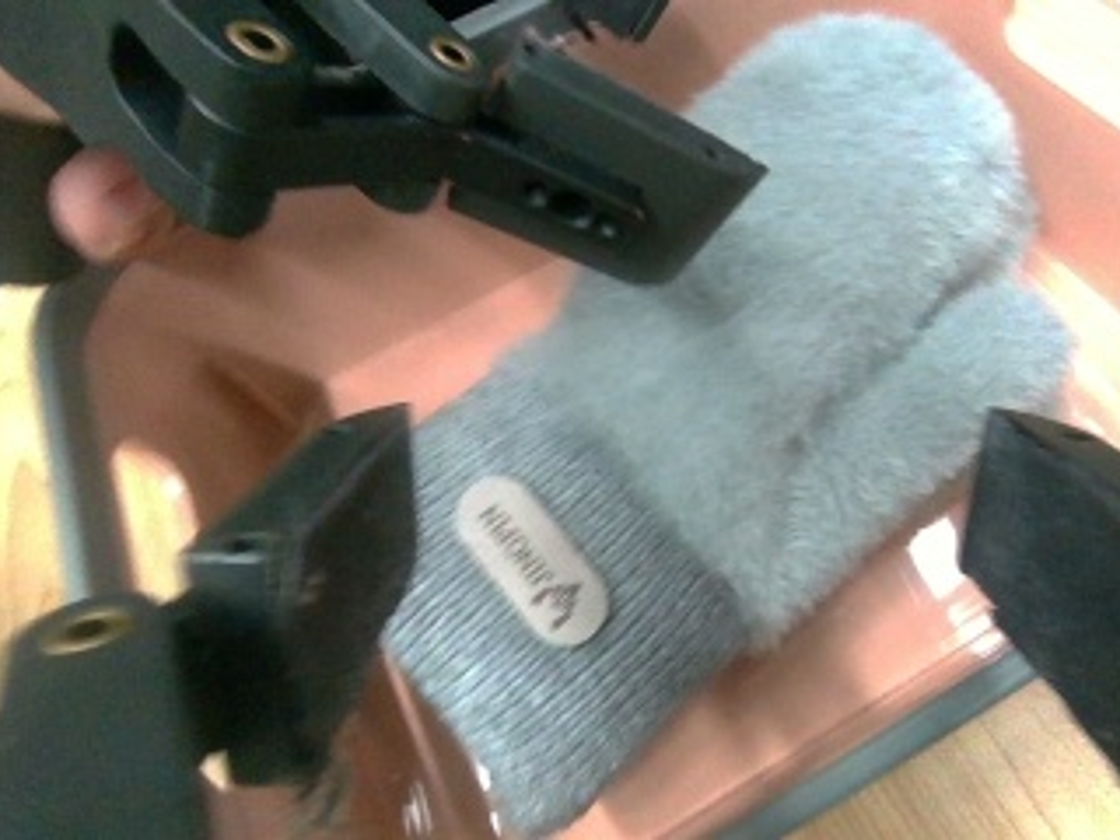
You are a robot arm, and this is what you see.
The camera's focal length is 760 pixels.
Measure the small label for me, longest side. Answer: 0.038 metres end to end.
